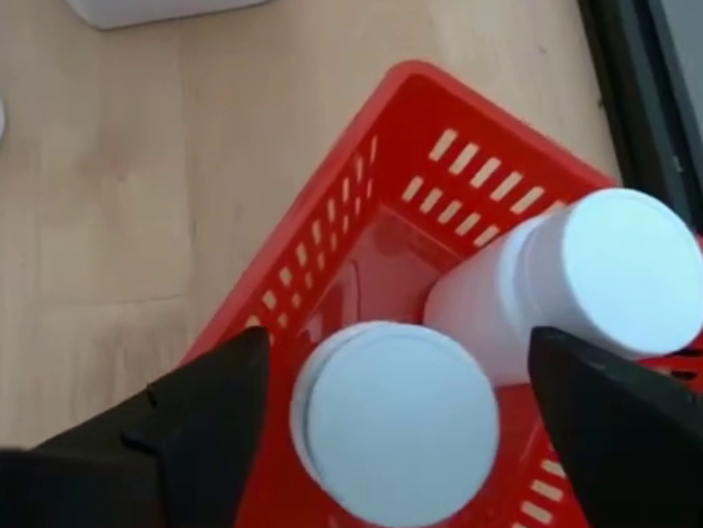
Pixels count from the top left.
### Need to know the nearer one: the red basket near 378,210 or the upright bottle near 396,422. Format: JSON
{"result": "upright bottle"}

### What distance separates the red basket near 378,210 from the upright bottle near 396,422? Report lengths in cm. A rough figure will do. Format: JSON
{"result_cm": 9}

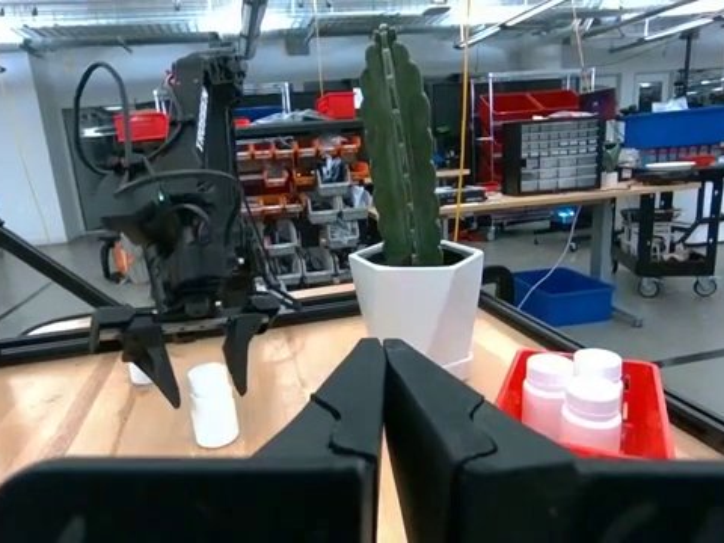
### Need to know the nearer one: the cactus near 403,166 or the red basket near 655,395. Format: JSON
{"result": "red basket"}

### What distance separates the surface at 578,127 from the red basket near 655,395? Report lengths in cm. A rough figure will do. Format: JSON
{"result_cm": 257}

